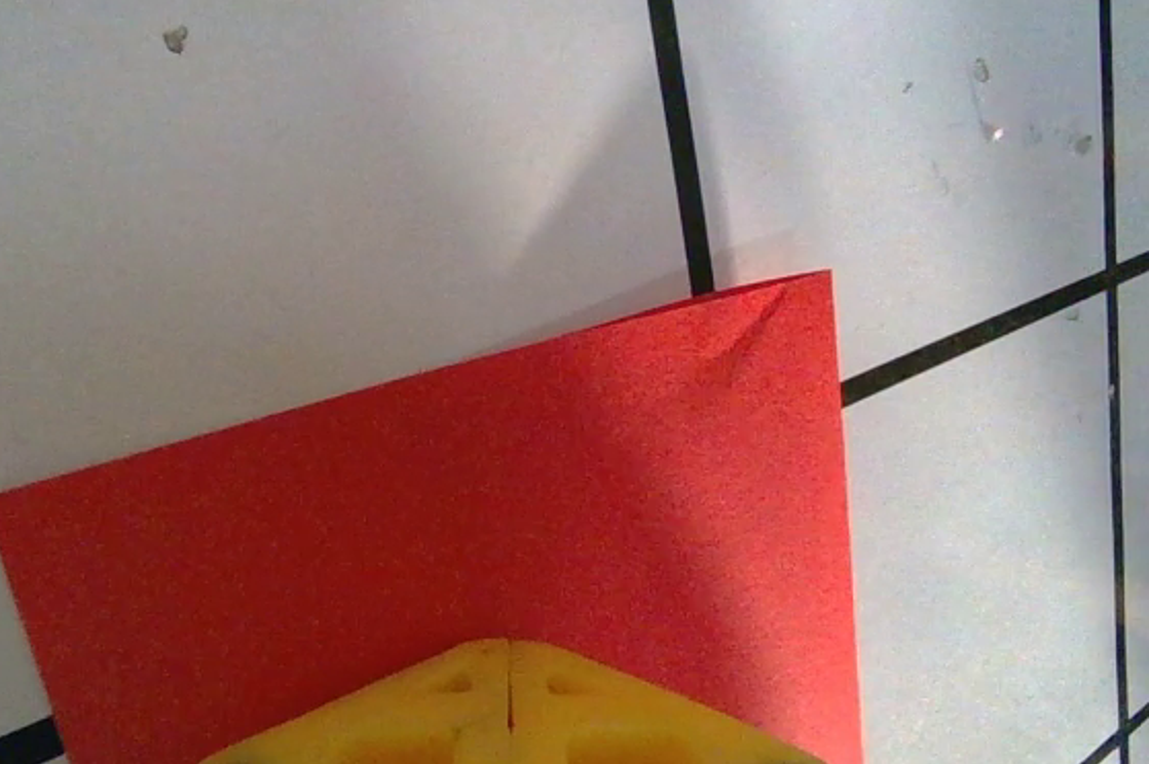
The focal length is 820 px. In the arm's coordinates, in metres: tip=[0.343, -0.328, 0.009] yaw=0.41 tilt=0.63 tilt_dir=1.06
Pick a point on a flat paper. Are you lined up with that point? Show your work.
Flat paper: at (453, 485)
Spot straight below the gripper: (495, 679)
Offset right in the image ≈ -0.007 m
Offset up in the image ≈ 0.024 m
Image right, in the arm's axes = (cos(yaw), sin(yaw)) = (cos(0.41), sin(0.41)) = (0.917, 0.399)
Image up, in the arm's axes = (-sin(yaw), cos(yaw)) = (-0.399, 0.917)
Move = offset right × image right + offset up × image up = -0.007 × (0.917, 0.399) + 0.024 × (-0.399, 0.917) = (-0.016, 0.019) m
Goal = tip + move = (0.343, -0.328) + (-0.016, 0.019) = (0.327, -0.309) m
Length of the move = √((-0.016)² + 0.019²) = 0.025 m
Lined up (within 0.02 m)? 0.025 ≥ 0.02, so no
